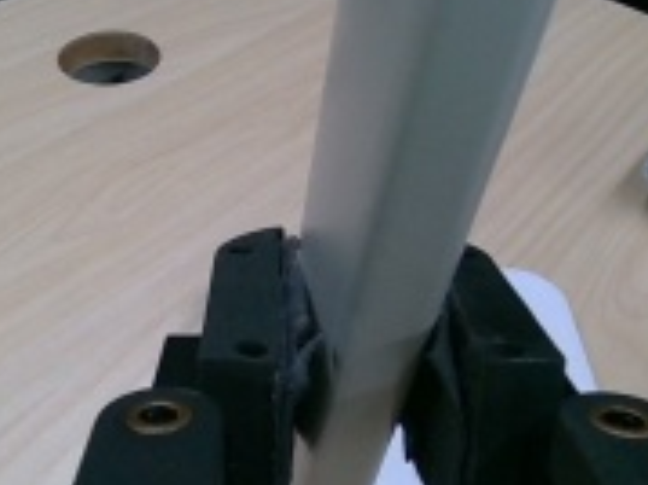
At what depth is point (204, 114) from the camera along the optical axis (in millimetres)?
352

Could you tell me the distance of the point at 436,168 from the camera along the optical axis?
0.226 feet

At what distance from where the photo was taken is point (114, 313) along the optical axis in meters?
0.265

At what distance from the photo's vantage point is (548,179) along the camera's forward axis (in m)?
0.340

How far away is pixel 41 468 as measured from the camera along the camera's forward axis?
22.1cm

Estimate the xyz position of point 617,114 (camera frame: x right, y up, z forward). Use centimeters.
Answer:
(13.7, 6.0, 37.8)

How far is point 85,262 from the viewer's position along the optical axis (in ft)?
0.920

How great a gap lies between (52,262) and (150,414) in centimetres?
22.3

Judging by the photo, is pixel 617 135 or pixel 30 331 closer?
pixel 30 331

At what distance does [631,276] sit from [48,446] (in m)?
0.215

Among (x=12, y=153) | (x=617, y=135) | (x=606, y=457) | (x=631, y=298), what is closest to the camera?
(x=606, y=457)

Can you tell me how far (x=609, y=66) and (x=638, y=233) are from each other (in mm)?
127

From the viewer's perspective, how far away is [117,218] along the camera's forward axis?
298 millimetres

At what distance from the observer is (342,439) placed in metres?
0.093

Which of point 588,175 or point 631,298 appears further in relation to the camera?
point 588,175

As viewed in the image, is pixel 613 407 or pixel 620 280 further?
pixel 620 280

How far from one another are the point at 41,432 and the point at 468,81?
20.5 centimetres

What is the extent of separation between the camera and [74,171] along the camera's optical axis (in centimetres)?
31.6

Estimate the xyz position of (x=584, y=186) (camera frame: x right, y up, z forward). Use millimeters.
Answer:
(109, 23, 338)

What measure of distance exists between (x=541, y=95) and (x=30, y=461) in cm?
28.3

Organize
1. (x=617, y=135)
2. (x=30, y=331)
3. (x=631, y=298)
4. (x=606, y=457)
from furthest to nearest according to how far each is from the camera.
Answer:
(x=617, y=135) > (x=631, y=298) > (x=30, y=331) > (x=606, y=457)

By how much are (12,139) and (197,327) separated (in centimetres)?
13.2

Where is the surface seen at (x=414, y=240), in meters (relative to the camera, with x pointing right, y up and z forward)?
(0.008, 0.000, 0.074)
